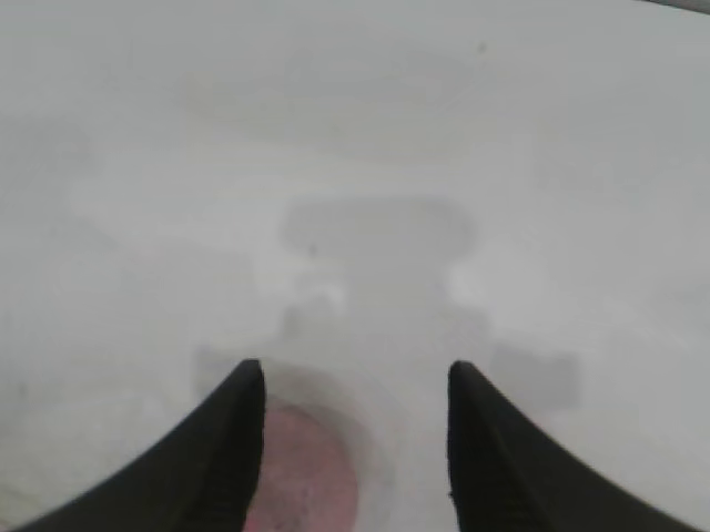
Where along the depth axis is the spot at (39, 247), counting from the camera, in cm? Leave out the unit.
24.2
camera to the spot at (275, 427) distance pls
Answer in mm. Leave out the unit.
229
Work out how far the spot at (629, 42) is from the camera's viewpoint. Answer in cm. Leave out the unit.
23.2
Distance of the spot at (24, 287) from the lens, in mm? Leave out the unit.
242
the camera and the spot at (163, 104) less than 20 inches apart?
Yes.
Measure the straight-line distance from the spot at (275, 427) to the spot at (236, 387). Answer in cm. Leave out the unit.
13.2
